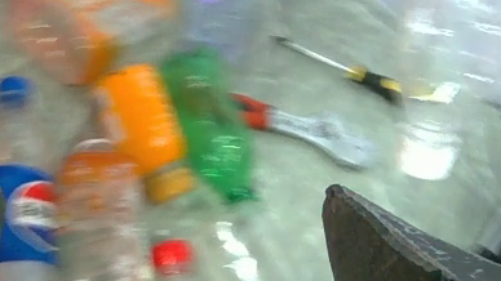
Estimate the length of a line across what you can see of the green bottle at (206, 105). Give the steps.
Actual size ~ 14.2 cm
Opposite edges: (188, 50), (237, 200)
Size in the image = sqrt((237 - 188)**2 + (200 - 50)**2) = 158 px
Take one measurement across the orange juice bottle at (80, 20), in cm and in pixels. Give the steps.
Actual size ~ 16.0 cm
Opposite edges: (9, 24), (174, 15)
Size in the image = sqrt((174 - 9)**2 + (24 - 15)**2) = 165 px
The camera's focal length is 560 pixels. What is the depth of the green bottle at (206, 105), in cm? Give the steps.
Depth = focal length * actual size / size in the image = 560 * 14.2 / 158 = 50.3 cm
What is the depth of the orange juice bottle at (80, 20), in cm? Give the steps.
Depth = focal length * actual size / size in the image = 560 * 16.0 / 165 = 54.3 cm
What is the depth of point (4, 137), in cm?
42.9
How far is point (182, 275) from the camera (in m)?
0.439
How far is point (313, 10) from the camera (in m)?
0.708
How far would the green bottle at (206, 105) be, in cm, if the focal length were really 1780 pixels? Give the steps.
Depth = focal length * actual size / size in the image = 1780 * 14.2 / 158 = 160.0 cm
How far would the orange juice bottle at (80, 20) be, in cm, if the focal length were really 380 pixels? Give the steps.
Depth = focal length * actual size / size in the image = 380 * 16.0 / 165 = 36.8 cm
